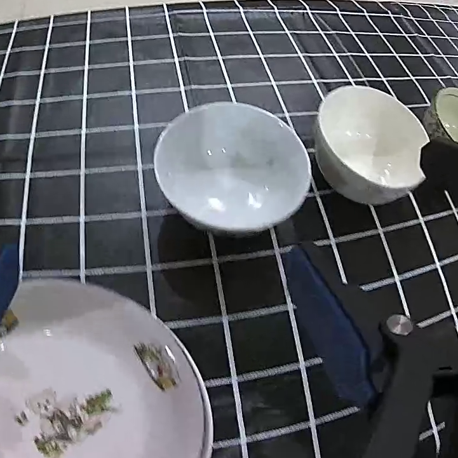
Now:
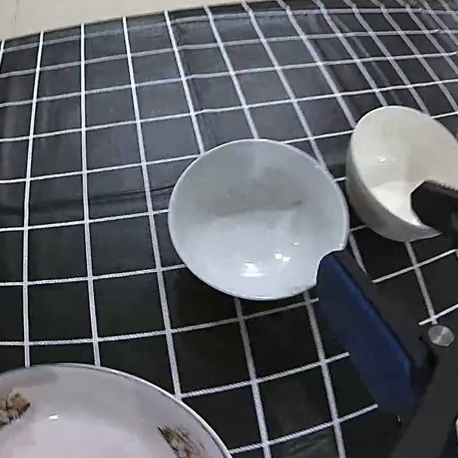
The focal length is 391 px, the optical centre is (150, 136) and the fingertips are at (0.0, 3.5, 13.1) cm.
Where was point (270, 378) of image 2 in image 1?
[241, 317]
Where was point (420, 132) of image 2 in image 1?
[388, 113]
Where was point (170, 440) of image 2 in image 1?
[144, 358]
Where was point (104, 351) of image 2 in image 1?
[90, 278]
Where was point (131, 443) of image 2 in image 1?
[107, 360]
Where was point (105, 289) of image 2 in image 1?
[95, 230]
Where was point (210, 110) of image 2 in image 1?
[198, 86]
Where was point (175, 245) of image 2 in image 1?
[159, 188]
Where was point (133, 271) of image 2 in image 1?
[121, 214]
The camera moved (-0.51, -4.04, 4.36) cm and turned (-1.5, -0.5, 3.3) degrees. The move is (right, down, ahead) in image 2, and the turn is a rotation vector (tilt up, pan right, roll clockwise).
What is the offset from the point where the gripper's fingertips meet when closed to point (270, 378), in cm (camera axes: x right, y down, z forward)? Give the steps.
Match in image 1: (241, 317)
Lens distortion: too large to triangulate
Depth ~ 21.2 cm
Right of the camera ~ 7.9 cm
Down from the camera ~ 15.9 cm
Offset = (right, down, depth) - fingertips = (7.9, 15.9, 21.2) - (0.0, 3.5, 13.1) = (7.9, 12.4, 8.1) cm
Is that point where the fingertips would close? no
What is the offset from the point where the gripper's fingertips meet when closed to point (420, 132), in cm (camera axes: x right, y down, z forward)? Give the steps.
Match in image 1: (388, 113)
Lens distortion: too large to triangulate
Depth ~ 26.8 cm
Right of the camera ~ 22.4 cm
Down from the camera ~ -0.3 cm
Offset = (right, down, depth) - fingertips = (22.4, -0.3, 26.8) - (0.0, 3.5, 13.1) = (22.4, -3.8, 13.7) cm
Is that point where the fingertips would close? no
